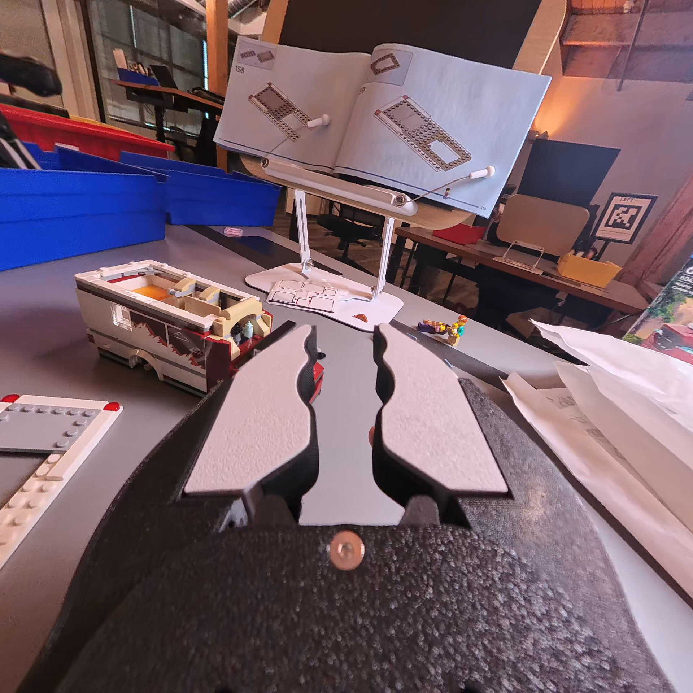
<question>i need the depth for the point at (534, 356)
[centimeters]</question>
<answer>about 43.9 cm</answer>
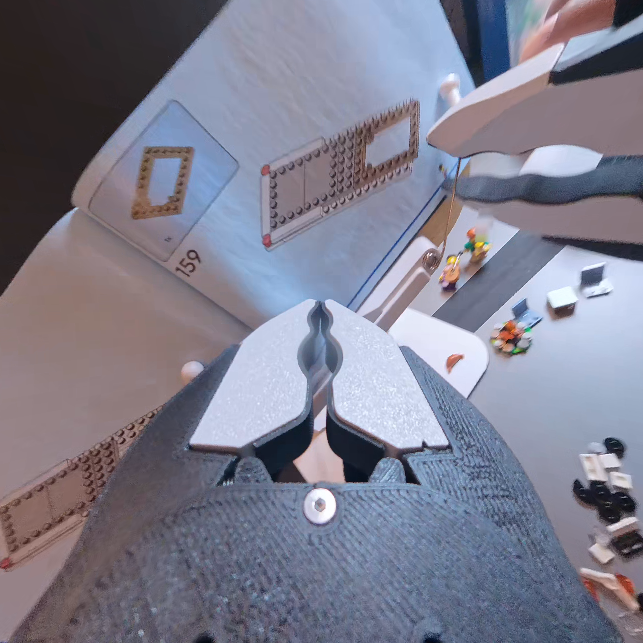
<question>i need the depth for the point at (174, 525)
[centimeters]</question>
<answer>about 4.7 cm</answer>
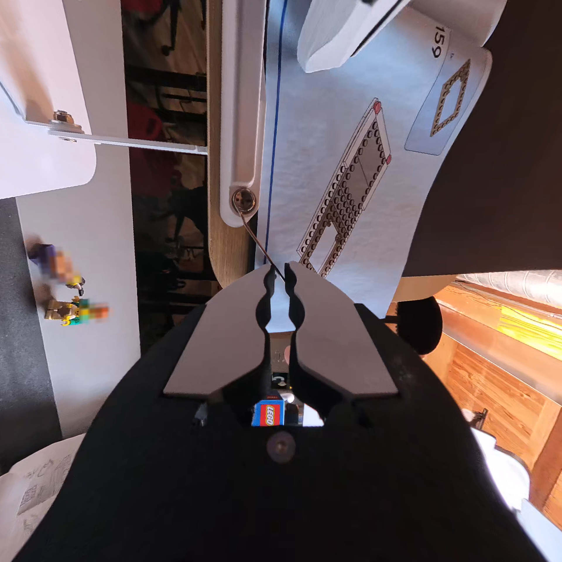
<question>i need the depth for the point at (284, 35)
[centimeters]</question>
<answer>about 9.7 cm</answer>
